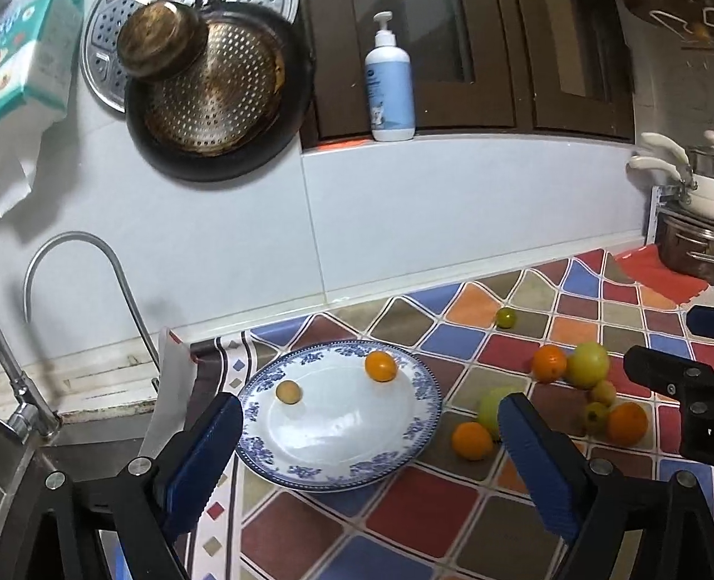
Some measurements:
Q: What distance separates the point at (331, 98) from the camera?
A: 0.428 metres.
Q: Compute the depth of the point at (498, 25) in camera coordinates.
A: 0.417 metres.
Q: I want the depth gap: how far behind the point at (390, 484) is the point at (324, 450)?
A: 0.041 metres.
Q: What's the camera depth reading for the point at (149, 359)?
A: 0.423 metres.
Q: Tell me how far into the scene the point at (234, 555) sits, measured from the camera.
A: 0.192 metres.
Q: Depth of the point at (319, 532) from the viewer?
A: 0.211 metres.
